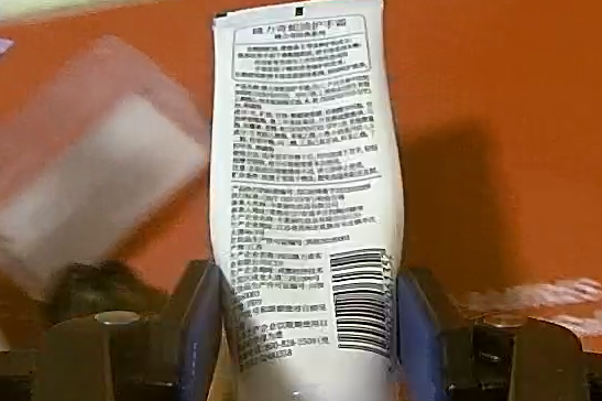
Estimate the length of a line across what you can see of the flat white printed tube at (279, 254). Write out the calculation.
Actual size ≈ 3.5 cm
Endpoints: (212, 254), (402, 254)
Size in the image = 402 - 212 = 190 px
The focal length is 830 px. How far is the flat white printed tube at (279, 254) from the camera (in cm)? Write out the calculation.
Depth = focal length × actual size / size in the image = 830 × 3.5 / 190 = 15.3 cm
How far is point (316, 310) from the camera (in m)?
0.143
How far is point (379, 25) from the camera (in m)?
0.192
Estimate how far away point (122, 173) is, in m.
0.292
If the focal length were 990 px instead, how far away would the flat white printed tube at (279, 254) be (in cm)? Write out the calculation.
Depth = focal length × actual size / size in the image = 990 × 3.5 / 190 = 18.2 cm
